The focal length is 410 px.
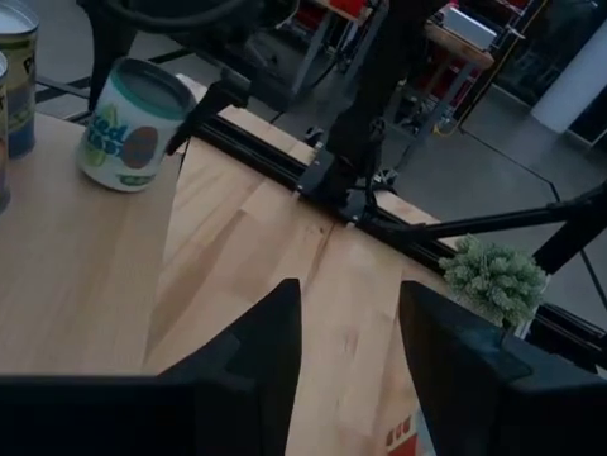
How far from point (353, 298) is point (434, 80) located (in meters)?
3.56

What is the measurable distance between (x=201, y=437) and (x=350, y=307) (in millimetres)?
553

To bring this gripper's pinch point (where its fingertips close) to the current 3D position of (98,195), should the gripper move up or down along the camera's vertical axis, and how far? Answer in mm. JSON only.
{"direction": "up", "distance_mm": 46}

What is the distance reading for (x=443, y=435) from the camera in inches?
3.09

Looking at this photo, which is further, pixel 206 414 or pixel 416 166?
pixel 416 166

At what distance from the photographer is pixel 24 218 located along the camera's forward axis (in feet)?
0.93

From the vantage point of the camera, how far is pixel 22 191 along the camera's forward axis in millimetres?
300

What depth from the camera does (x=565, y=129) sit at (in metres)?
5.52

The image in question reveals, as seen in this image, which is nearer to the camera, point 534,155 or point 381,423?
point 381,423

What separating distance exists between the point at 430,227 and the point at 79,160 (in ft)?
1.82

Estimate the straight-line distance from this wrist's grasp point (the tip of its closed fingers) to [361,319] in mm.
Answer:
475

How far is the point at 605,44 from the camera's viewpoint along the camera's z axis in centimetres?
489.4

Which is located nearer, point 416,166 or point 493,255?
point 493,255

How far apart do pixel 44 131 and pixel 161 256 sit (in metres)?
0.16

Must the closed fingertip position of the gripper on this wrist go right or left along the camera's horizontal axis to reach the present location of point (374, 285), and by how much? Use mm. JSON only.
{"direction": "right", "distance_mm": 98}

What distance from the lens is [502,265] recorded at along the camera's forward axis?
1.918 ft

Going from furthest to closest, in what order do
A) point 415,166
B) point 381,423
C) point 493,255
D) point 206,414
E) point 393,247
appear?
1. point 415,166
2. point 393,247
3. point 493,255
4. point 381,423
5. point 206,414

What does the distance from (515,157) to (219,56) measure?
4.92 meters

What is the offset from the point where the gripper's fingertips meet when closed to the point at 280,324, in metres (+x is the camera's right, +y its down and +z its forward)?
(-0.019, -0.002, -0.032)

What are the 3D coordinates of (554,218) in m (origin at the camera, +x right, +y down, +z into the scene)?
(0.396, -0.015, 0.626)

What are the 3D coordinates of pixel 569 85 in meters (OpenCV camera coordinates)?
(3.521, -1.883, 5.237)

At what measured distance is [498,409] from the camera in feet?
0.20

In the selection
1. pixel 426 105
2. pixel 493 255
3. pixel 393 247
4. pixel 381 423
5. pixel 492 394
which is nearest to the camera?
pixel 492 394

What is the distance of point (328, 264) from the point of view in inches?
24.69

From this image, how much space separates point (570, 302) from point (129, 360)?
130.85 inches

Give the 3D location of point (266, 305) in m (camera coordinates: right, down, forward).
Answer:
(-0.008, 0.016, 0.086)

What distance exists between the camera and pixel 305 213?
2.302ft
